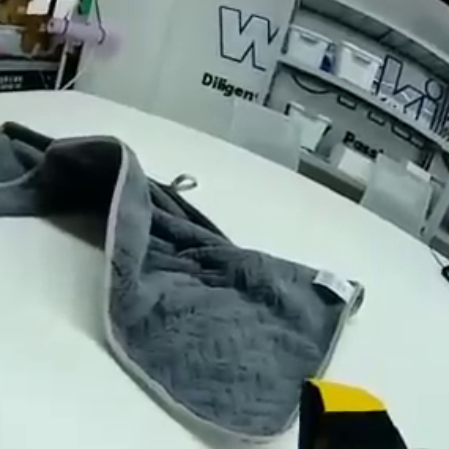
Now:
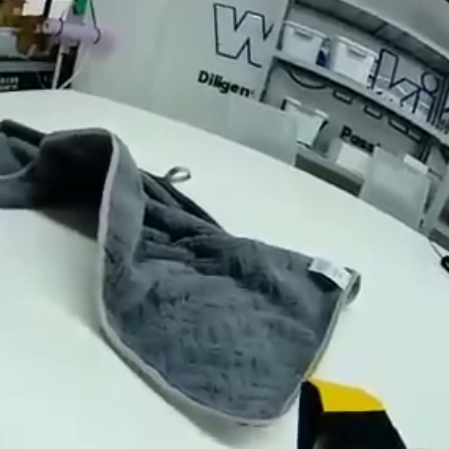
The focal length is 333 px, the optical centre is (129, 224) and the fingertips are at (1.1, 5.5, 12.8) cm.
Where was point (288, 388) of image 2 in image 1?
[292, 403]
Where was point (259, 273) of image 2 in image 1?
[264, 285]
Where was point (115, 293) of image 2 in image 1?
[121, 307]
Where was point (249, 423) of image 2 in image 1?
[252, 439]
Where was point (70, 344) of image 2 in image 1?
[73, 355]
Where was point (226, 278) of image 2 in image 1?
[231, 290]
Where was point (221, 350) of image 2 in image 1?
[226, 365]
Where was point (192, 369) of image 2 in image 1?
[197, 384]
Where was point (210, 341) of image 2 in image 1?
[215, 355]
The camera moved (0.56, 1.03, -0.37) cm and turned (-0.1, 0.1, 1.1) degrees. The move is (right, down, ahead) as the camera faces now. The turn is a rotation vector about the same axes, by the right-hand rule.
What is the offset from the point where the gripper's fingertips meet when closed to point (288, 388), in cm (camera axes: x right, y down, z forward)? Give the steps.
Same point in image 1: (292, 403)
Lens distortion: too large to triangulate
Depth ~ 22.9 cm
Right of the camera ~ 13.2 cm
Down from the camera ~ 13.7 cm
From the fingertips = (right, down, depth) - fingertips = (13.2, 13.7, 22.9) - (1.1, 5.5, 12.8) = (12.1, 8.2, 10.1) cm
Would closing now pinch that exact spot? no
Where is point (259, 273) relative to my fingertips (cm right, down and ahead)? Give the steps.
Same point in image 1: (264, 285)
Lens distortion: too large to triangulate
Depth ~ 34.1 cm
Right of the camera ~ 14.1 cm
Down from the camera ~ 5.4 cm
From the fingertips = (right, down, depth) - fingertips = (14.1, 5.4, 34.1) - (1.1, 5.5, 12.8) = (13.0, -0.1, 21.3) cm
Would closing now pinch that exact spot? no
